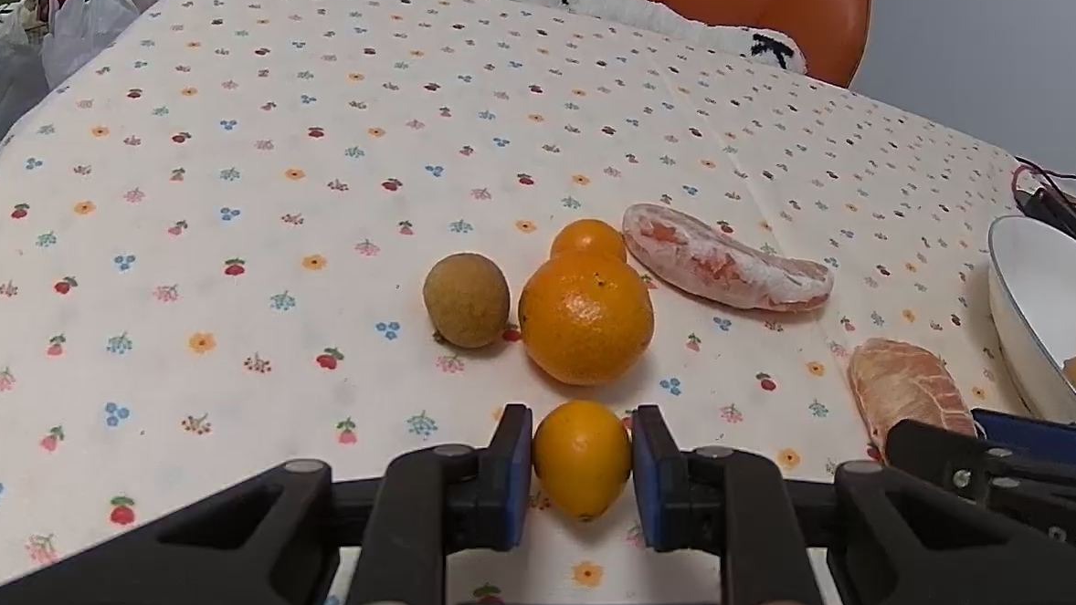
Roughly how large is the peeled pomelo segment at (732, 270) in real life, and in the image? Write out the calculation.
Actual size ≈ 8.4 cm
Edges: (621, 227), (821, 305)
Size in pixels = √((821 - 621)² + (305 - 227)²) = 215 px
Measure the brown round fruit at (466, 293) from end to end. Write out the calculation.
Actual size ≈ 2.8 cm
Edges: (466, 253), (466, 349)
Size in pixels = 349 - 253 = 96 px
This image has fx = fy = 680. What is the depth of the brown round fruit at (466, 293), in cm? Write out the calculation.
Depth = focal length · actual size / size in pixels = 680 · 2.8 / 96 = 19.8 cm
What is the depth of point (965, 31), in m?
1.236
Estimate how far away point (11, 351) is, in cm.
13.8
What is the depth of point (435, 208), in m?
0.247
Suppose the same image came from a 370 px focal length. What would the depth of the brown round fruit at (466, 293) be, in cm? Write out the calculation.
Depth = focal length · actual size / size in pixels = 370 · 2.8 / 96 = 10.8 cm
